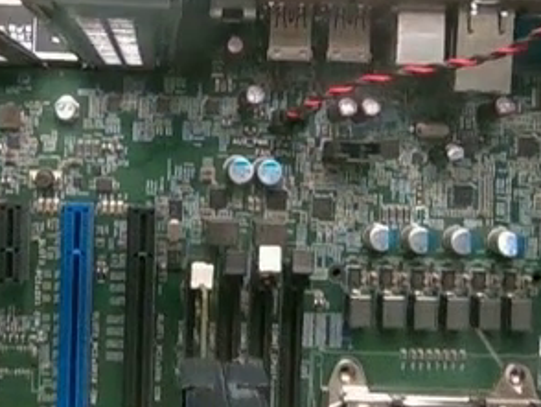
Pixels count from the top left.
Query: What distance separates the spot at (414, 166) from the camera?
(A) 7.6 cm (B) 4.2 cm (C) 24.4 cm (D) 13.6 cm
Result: C
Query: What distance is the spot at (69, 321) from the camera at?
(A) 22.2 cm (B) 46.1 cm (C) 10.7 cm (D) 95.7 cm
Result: A
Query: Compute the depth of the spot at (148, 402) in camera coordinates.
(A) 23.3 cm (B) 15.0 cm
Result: A
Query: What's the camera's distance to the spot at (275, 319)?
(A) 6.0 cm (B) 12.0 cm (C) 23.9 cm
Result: C
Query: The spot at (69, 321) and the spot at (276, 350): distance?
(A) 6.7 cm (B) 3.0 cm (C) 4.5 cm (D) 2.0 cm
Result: A
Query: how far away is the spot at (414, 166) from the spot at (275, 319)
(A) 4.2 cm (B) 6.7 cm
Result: B
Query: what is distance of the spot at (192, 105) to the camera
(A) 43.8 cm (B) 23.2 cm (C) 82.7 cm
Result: B
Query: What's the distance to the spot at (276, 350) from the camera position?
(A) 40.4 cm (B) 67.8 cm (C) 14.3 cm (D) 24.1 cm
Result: D
